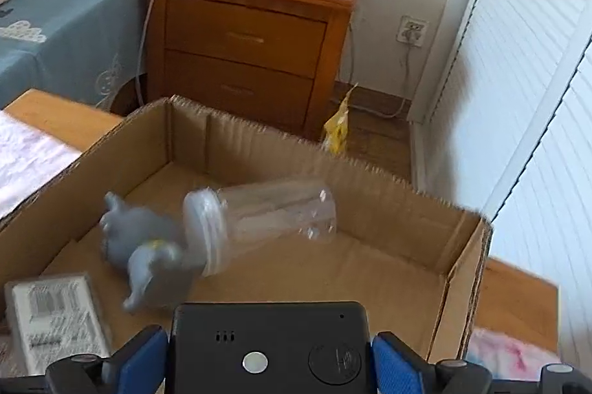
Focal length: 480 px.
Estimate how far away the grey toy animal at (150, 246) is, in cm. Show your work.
Physical size ≈ 4.6 cm
Edges: (110, 262), (183, 234)
Size in the image = √((183 - 110)² + (262 - 234)²) = 78 px
Distance = focal length × physical size / size in the image = 480 × 4.6 / 78 = 28.3 cm
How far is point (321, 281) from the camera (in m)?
0.321
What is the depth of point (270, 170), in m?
0.347
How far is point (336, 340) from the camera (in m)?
0.135
